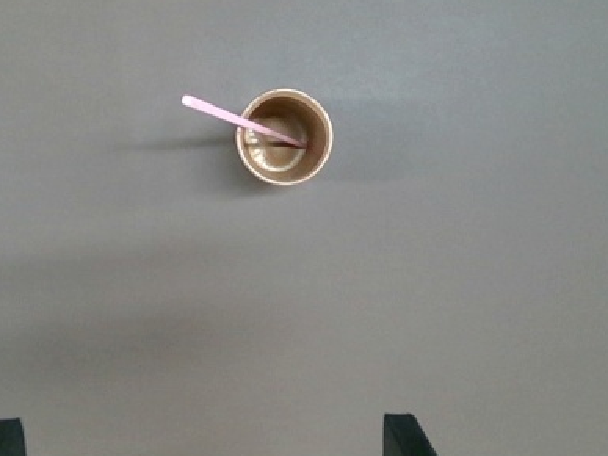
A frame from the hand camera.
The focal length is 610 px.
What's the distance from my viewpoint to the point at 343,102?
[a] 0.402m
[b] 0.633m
b
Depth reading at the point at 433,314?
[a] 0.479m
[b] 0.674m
b
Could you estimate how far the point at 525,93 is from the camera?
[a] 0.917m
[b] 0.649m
b
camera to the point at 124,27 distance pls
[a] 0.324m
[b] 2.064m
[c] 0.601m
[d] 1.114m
c
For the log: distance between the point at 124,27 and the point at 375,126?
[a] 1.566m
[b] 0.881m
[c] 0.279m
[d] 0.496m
c
